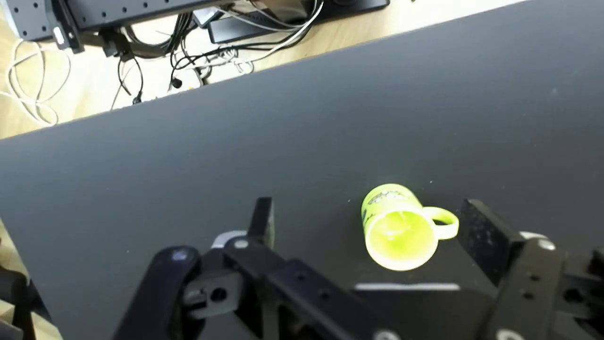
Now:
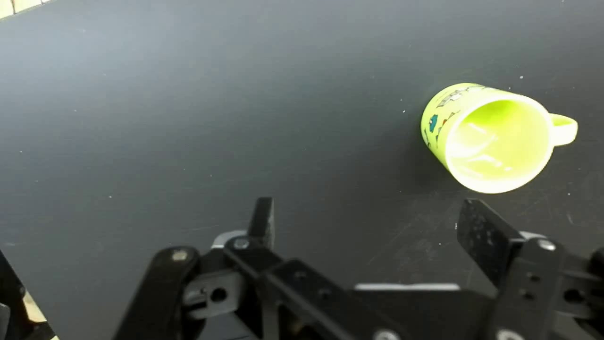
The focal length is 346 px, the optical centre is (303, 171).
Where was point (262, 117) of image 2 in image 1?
[246, 198]
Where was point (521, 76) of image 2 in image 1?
[431, 181]
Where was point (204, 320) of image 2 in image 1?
on the gripper
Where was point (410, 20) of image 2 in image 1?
[352, 139]
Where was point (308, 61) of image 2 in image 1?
[280, 162]
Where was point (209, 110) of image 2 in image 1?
[207, 191]
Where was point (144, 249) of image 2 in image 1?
hidden
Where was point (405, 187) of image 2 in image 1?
[352, 253]
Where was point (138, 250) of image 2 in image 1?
hidden
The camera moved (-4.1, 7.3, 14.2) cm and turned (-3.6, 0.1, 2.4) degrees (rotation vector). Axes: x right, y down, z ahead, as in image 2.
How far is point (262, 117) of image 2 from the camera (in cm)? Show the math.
In image 1: (246, 198)
Lens distortion: small
Corrected for the turn = (246, 198) rotated by (3.6, -0.1, -2.4) degrees = (246, 179)
Shift in y = 179 - 117 = 62 px
Pixels from centre = 179 - 171 = 8 px
Depth = (focal length * move down - pixels from centre * move ahead) / shift = (346 * 7.3 - 8 * 14.2) / 62 = (2525.8 - 113.6) / 62 = 2412.2 / 62 = 38.9 cm
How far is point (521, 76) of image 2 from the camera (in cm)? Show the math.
In image 1: (431, 181)
Lens distortion: small
Corrected for the turn = (431, 181) rotated by (3.6, -0.1, -2.4) degrees = (430, 154)
Shift in x = 430 - 521 = -91 px
Pixels from centre = 430 - 303 = 127 px
Depth = (focal length * move right - pixels from centre * move ahead) / shift = (346 * (-4.1) - 127 * 14.2) / (-91) = (-1418.6 - 1803.4) / (-91) = -3222 / (-91) = 35.4 cm
